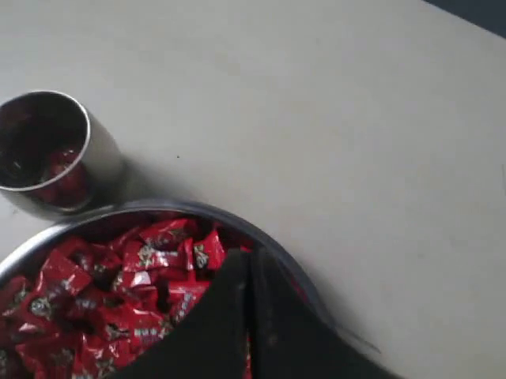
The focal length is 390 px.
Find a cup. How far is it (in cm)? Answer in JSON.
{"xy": [62, 162], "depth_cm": 27.7}
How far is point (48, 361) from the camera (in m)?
0.225
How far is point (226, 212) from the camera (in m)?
0.252
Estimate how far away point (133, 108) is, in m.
0.325
